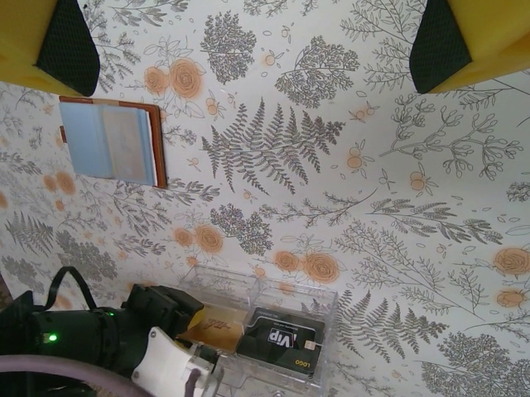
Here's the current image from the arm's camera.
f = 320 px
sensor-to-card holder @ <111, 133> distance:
396 mm
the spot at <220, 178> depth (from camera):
370 mm
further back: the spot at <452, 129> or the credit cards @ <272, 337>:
the credit cards @ <272, 337>
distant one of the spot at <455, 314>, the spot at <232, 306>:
the spot at <232, 306>
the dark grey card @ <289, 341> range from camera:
350 mm
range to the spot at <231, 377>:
362 mm
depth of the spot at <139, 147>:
388 mm
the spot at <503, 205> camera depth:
262 mm
